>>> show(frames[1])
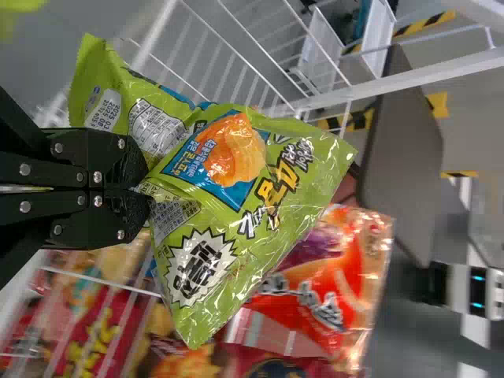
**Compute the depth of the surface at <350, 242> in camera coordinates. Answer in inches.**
12.8 inches.

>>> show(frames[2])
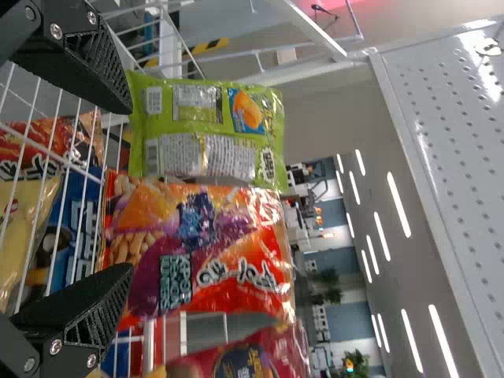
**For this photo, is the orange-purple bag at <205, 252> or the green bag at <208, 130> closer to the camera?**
The orange-purple bag.

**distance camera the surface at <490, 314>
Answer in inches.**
12.0 inches.

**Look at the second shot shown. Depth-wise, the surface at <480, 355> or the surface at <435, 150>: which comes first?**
The surface at <480, 355>.

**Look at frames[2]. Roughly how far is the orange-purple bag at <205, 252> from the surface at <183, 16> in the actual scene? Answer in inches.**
99.0 inches.

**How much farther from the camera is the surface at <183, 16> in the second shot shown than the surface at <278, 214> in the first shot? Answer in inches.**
86.2 inches.

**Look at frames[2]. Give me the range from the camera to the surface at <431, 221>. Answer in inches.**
13.6 inches.

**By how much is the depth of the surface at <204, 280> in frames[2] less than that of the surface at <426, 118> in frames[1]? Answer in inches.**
47.6 inches.

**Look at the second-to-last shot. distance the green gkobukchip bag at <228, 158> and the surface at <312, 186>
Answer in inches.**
2.5 inches.

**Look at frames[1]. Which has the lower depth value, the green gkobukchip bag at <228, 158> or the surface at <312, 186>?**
The green gkobukchip bag at <228, 158>.

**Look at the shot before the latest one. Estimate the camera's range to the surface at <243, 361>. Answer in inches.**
11.8 inches.

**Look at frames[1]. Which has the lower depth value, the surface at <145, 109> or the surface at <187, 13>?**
The surface at <145, 109>.

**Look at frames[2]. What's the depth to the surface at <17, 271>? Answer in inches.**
11.8 inches.

